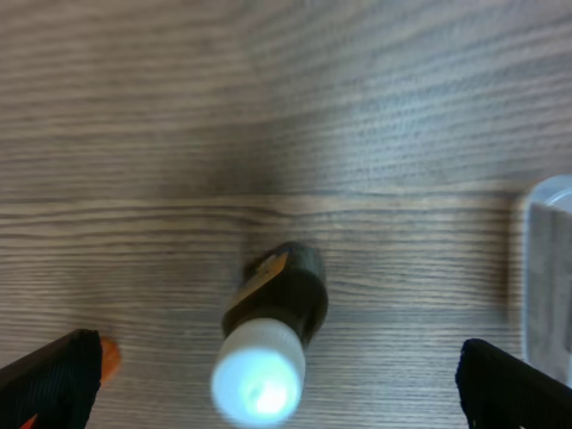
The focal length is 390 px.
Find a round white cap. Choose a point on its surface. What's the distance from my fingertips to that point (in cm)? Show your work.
Where the fingertips would meet: at (273, 352), depth ≈ 9.5 cm
Round white cap: at (259, 371), depth ≈ 11.8 cm
Ahead = object depth - fingertip depth = 11.8 - 9.5 = 2.3 cm
Right of the fingertips ≈ -0.5 cm
Down from the fingertips ≈ 1.4 cm
Straight-line distance = sqrt(ahead^2 + right^2 + down^2) = sqrt(2.3^2 + (-0.5)^2 + 1.4^2) = 2.7 cm
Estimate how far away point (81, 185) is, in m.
0.23
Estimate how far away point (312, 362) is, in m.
0.24
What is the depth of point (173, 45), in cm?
21.5
